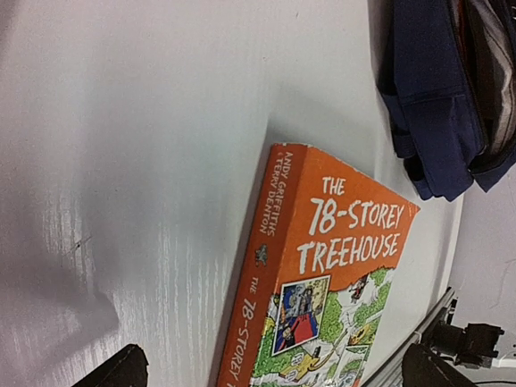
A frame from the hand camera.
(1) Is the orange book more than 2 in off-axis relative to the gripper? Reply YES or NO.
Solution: NO
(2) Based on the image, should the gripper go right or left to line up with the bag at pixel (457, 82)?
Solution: right
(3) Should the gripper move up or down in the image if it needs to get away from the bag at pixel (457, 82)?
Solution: down
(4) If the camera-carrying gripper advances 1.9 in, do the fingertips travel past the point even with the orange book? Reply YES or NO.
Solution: NO
